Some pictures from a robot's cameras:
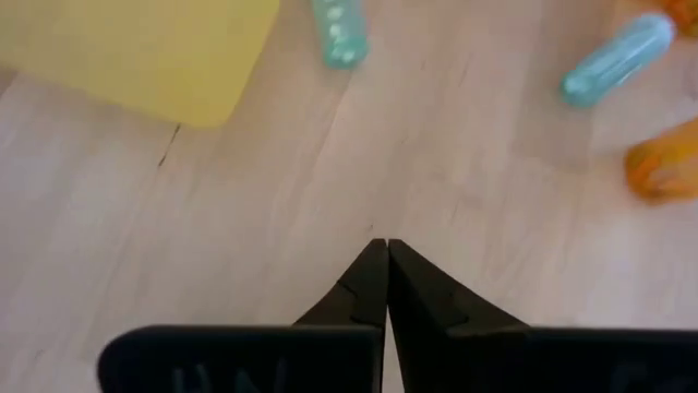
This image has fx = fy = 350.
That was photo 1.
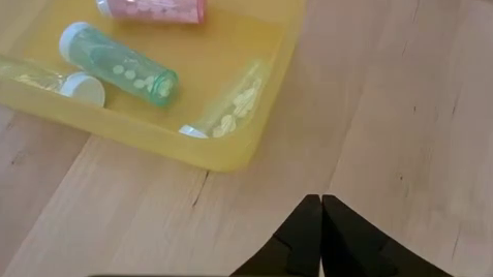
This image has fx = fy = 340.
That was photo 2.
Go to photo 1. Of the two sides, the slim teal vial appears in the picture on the right.
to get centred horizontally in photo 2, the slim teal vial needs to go right.
